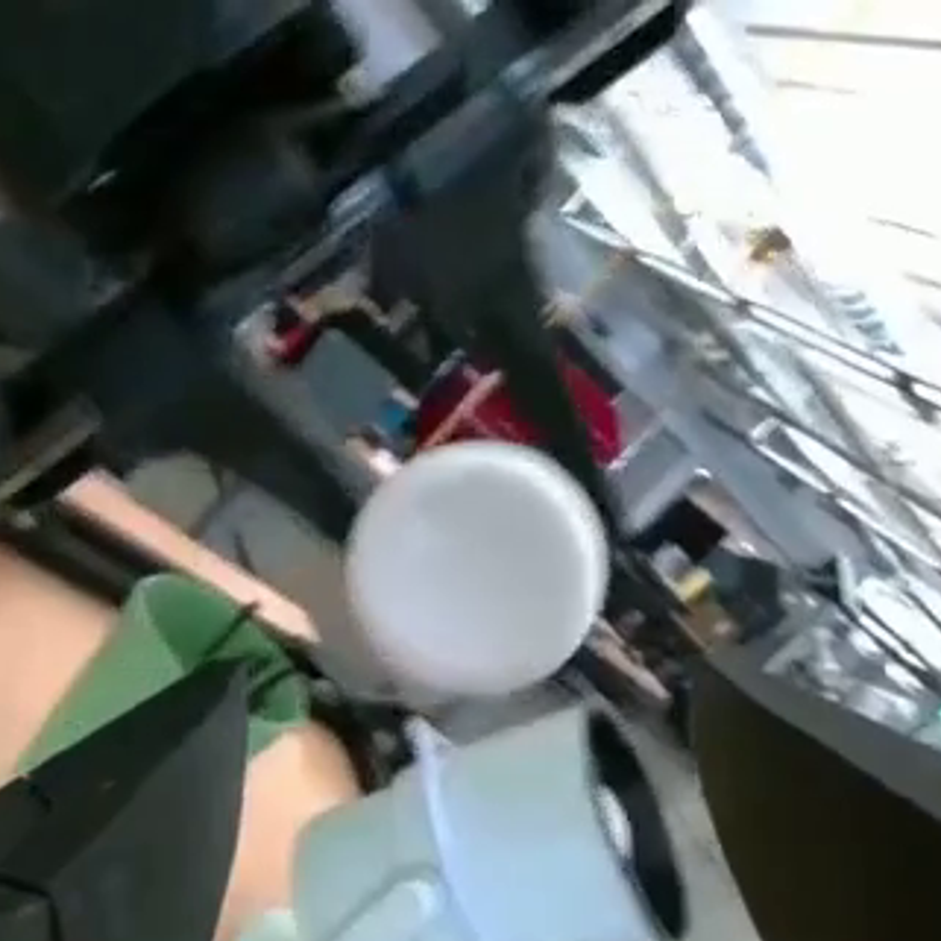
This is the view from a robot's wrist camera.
[request] The cap — how wide is it in reality? Answer in millimeters.
[reply] 33 millimetres
[request] Looking at this photo, what's the depth of the cap? Answer in millimeters.
[reply] 117 millimetres
